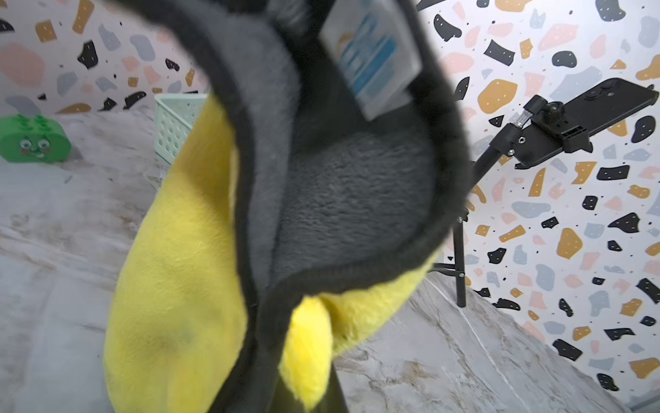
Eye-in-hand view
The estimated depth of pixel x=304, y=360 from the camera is 68 millimeters.
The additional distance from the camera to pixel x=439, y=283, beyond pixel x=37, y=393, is 420 millimeters.
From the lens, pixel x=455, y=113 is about 65 millimeters away.
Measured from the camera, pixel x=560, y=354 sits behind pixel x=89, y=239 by 415 millimeters.
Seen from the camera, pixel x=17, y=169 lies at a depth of 284 millimeters.
